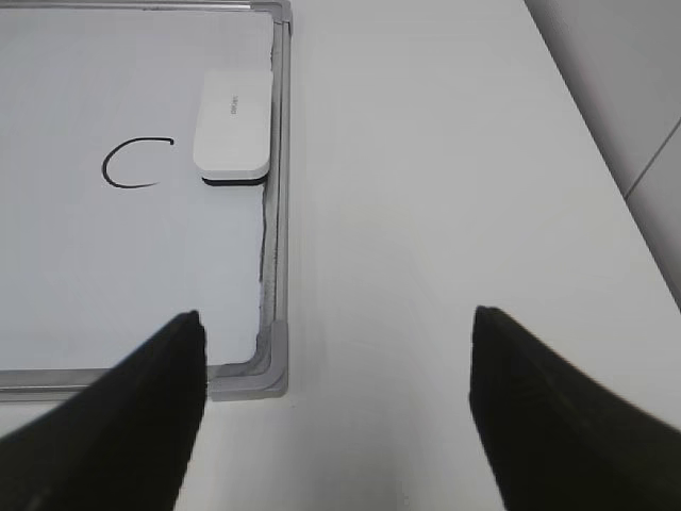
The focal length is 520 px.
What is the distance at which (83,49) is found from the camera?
1.761 feet

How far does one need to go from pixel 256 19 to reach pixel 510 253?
1.249ft

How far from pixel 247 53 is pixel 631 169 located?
386 mm

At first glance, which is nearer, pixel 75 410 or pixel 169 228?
pixel 75 410

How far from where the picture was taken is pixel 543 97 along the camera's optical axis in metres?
0.53

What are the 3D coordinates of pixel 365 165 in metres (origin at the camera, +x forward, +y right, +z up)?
(0.464, 0.020, 0.063)

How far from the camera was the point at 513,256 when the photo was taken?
411 millimetres

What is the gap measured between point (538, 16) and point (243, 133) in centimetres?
42.3

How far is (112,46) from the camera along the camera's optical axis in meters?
0.54

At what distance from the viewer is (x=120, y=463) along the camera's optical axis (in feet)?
0.25

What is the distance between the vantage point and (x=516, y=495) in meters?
0.10

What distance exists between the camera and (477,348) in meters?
0.12

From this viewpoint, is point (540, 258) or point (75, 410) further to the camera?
point (540, 258)

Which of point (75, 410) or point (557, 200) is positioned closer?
point (75, 410)

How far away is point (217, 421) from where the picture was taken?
326 millimetres

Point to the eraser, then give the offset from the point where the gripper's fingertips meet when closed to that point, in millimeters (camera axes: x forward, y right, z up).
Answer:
(231, 122), offset (318, -92, 120)

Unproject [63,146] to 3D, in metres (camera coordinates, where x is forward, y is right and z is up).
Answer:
(0.454, -0.241, 0.077)

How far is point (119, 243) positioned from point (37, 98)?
19.9 centimetres
